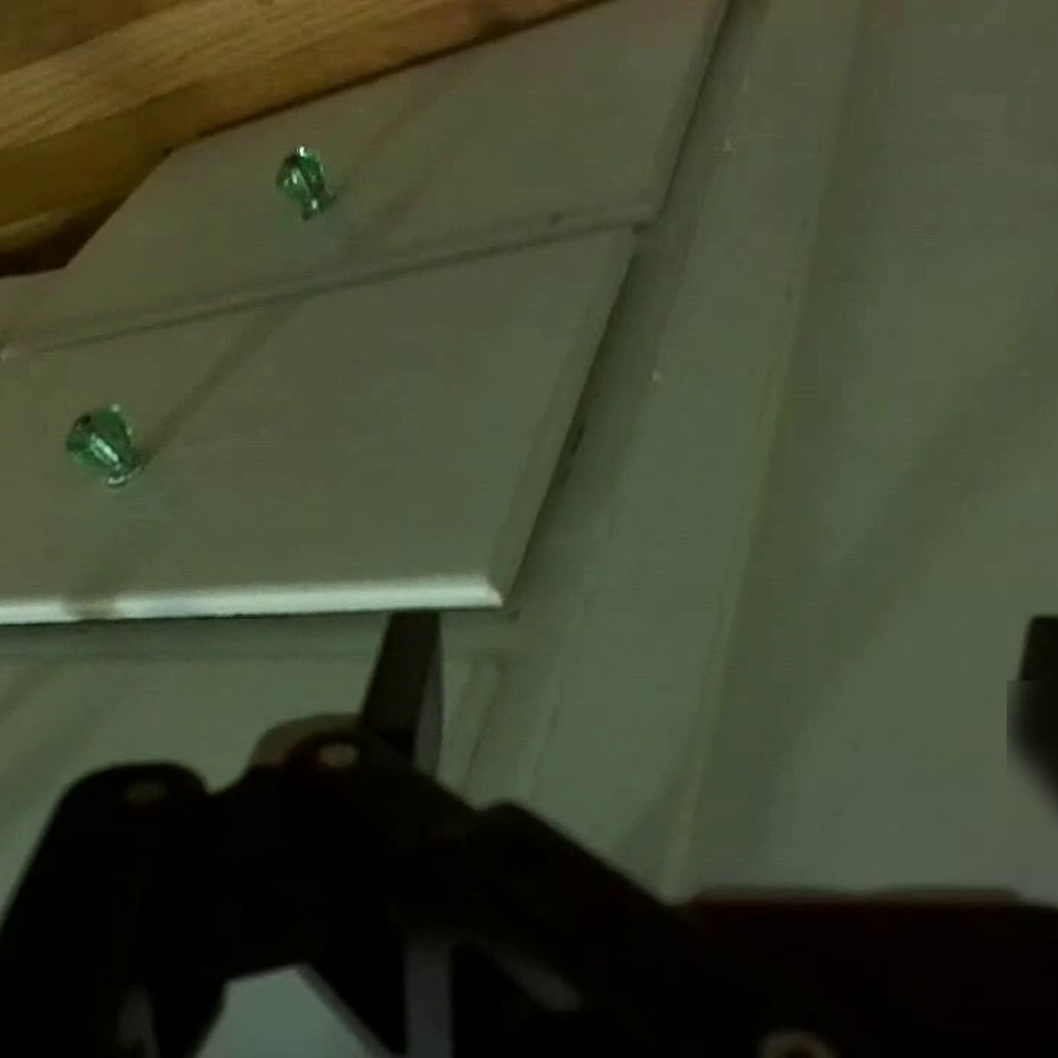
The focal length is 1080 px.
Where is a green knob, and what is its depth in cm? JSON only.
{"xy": [105, 450], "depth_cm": 47.8}
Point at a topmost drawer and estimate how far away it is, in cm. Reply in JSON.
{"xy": [495, 149], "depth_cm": 58.1}
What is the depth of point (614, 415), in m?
0.397
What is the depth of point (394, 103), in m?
0.700
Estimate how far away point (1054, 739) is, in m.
0.149
